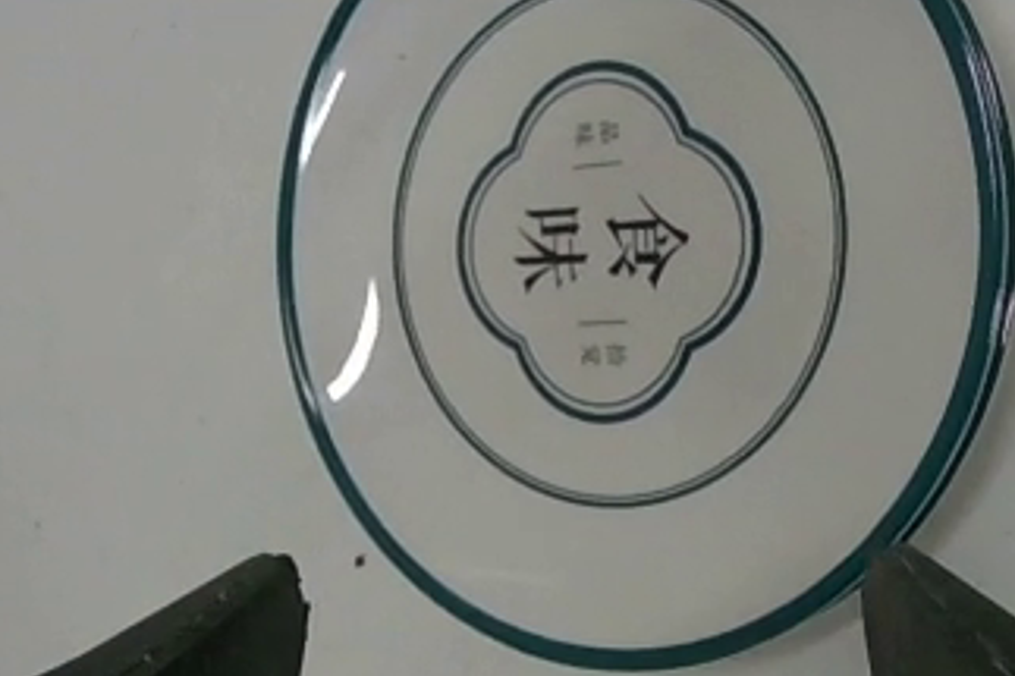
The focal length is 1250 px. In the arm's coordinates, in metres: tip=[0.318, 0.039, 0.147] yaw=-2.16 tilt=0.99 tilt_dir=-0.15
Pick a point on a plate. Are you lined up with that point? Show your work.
Plate: pixel (652, 202)
Going straight down, the gripper lands at: (926, 495)
Error right in the picture ≈ -0.062 m
Error up in the picture ≈ 0.063 m
Picture right, in the arm's axes = (cos(yaw), sin(yaw)) = (cos(-2.16), sin(-2.16)) = (-0.556, -0.831)
Picture up, in the arm's axes = (-sin(yaw), cos(yaw)) = (0.831, -0.556)
Move = error right × picture right + error up × picture up = -0.062 × (-0.556, -0.831) + 0.063 × (0.831, -0.556) = (0.087, 0.016) m
Target = tip + move = (0.318, 0.039) + (0.087, 0.016) = (0.405, 0.055) m
Length of the move = √(0.087² + 0.016²) = 0.088 m
Lined up (within 0.02 m)? 0.088 ≥ 0.02, so no
